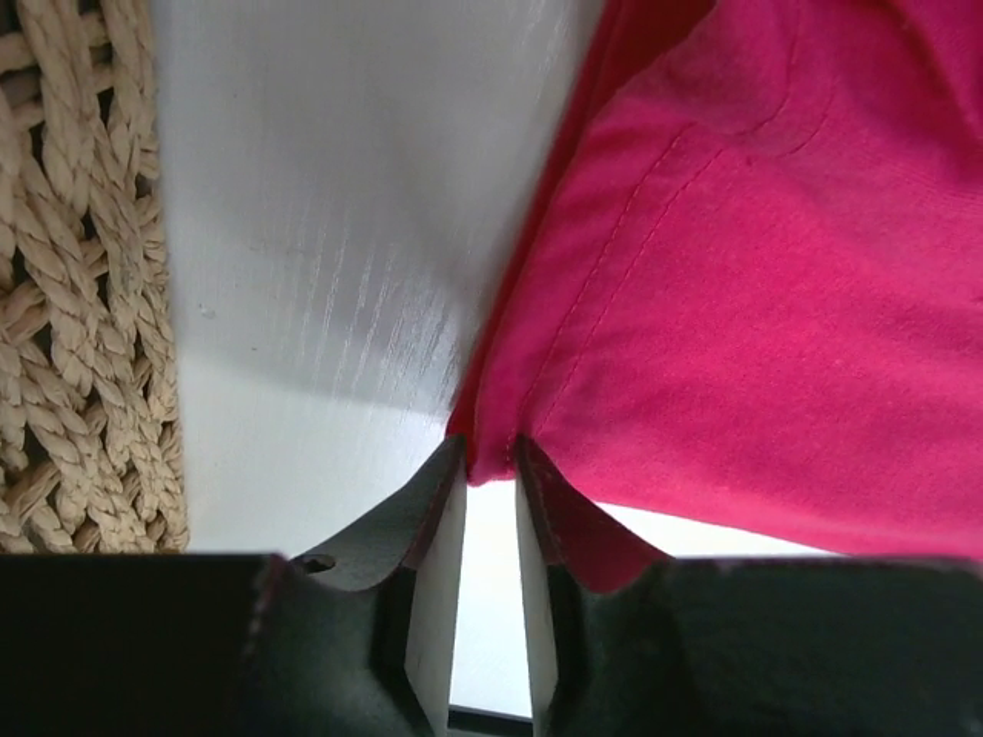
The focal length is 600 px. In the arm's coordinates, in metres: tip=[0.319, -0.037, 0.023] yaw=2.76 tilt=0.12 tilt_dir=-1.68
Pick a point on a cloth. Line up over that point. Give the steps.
Cloth: pixel (734, 329)
Going straight down, the gripper lands at: (488, 438)
Offset right in the image ≈ 0.053 m
Offset up in the image ≈ 0.035 m
Image right, in the arm's axes = (cos(yaw), sin(yaw)) = (cos(2.76), sin(2.76)) = (-0.928, 0.372)
Image up, in the arm's axes = (-sin(yaw), cos(yaw)) = (-0.372, -0.928)
Move = offset right · image right + offset up · image up = 0.053 · (-0.928, 0.372) + 0.035 · (-0.372, -0.928) = (-0.062, -0.013) m
Target = tip + move = (0.319, -0.037) + (-0.062, -0.013) = (0.257, -0.050) m
Distance to move = √((-0.062)² + (-0.013)²) = 0.063 m
Lined up to begin with (within 0.02 m)? 0.063 ≥ 0.02, so no
